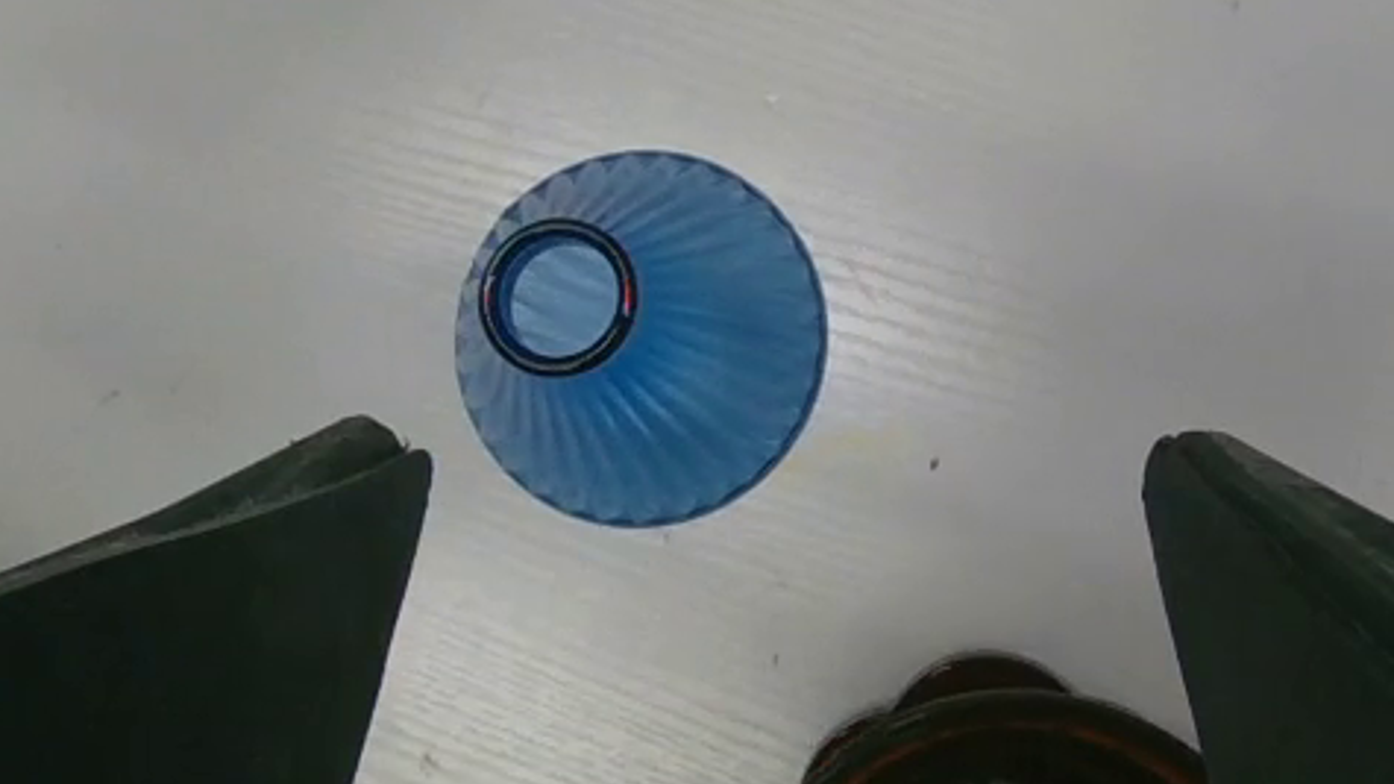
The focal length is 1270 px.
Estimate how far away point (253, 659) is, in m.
0.105
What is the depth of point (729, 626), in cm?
31.2
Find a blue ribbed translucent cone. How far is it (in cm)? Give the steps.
Pixel: (635, 441)
Edges: (456, 339), (826, 339)
Size in pixels = 826 - 456 = 370 px
Physical size ≈ 9.4 cm
Distance = focal length * physical size / size in pixels = 1270 * 9.4 / 370 = 32.3 cm
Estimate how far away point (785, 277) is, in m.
0.319
